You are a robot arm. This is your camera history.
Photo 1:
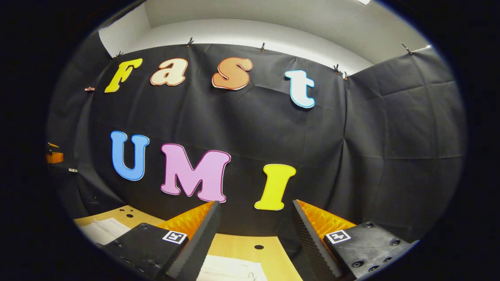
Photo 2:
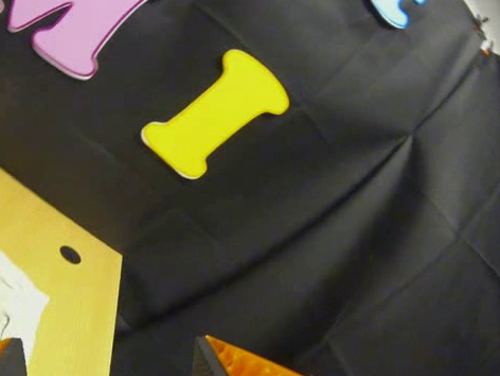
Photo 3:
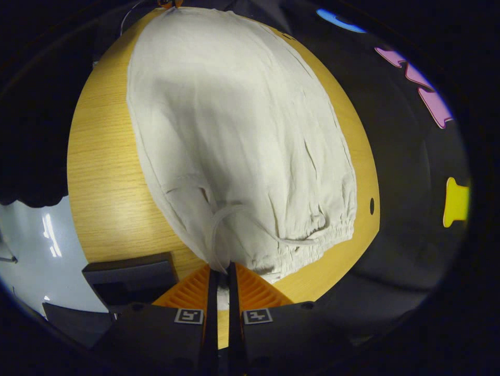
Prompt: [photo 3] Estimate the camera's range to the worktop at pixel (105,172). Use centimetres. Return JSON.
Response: {"answer_cm": 8.8}

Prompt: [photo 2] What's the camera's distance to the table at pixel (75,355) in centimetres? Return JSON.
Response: {"answer_cm": 39.9}

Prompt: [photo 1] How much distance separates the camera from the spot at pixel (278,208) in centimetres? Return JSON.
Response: {"answer_cm": 69.4}

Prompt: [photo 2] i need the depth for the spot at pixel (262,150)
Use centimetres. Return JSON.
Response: {"answer_cm": 75.9}

